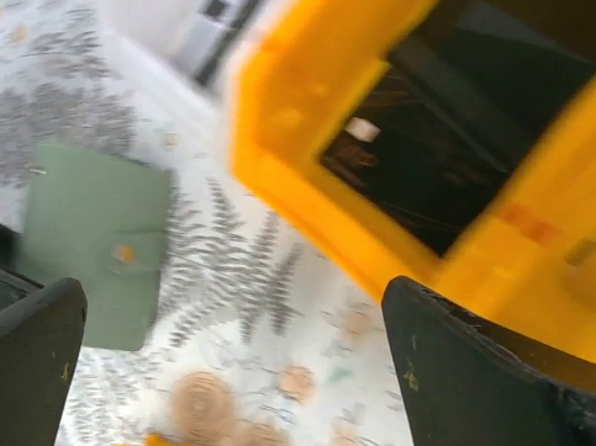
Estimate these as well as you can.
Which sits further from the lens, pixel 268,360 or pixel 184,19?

pixel 184,19

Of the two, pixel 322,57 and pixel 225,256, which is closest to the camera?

pixel 322,57

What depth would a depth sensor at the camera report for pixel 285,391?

~27.4 cm

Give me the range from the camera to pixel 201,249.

~30.3 cm

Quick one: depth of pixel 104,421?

~30.6 cm

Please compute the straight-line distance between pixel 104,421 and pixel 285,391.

~11.8 cm

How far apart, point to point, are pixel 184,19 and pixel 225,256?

~15.1 cm

